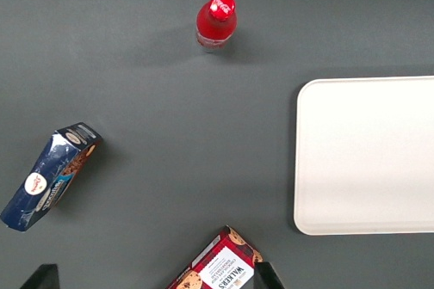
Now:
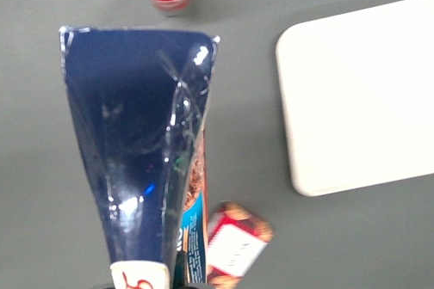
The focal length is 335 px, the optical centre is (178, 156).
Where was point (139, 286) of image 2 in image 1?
moved
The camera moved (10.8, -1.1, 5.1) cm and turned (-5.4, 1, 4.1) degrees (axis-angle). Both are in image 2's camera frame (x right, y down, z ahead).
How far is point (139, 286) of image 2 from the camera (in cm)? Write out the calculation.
Same point in image 1: it moved, so can't triangulate
Depth ≈ 10.2 cm
